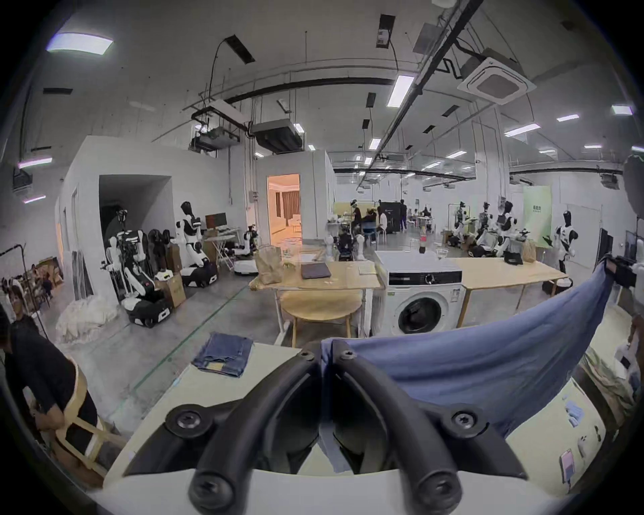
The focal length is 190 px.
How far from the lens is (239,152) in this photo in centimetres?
499.4

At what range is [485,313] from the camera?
1889 millimetres

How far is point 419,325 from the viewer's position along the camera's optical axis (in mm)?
1310

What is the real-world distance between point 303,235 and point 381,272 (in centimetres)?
503.1

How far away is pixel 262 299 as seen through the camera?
8.724 feet

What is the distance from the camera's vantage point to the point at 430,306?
4.089 ft

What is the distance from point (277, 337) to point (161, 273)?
2.09 metres

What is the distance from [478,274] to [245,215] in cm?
579.5

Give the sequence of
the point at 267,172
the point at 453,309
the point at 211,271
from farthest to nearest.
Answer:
the point at 267,172
the point at 211,271
the point at 453,309

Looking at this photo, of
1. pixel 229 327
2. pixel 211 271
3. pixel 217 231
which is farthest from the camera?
pixel 217 231

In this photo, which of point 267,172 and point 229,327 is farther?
point 267,172

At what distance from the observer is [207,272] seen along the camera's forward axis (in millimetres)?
3025

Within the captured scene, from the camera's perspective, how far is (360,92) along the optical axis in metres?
4.56

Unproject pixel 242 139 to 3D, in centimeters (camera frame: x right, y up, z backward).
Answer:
(-248.3, 369.2, -486.5)

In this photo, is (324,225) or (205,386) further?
(324,225)

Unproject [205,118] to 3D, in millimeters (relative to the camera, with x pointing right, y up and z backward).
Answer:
(-2969, 3540, -3382)

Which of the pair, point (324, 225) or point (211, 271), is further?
point (324, 225)

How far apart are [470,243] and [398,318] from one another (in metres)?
4.92

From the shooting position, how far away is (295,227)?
673.6 centimetres

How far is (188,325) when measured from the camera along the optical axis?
1881 mm

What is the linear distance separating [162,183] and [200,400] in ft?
16.43

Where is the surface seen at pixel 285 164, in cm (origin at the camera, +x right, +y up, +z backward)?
(-118.7, 303.0, -564.0)

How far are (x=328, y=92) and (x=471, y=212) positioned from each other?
621.1 centimetres
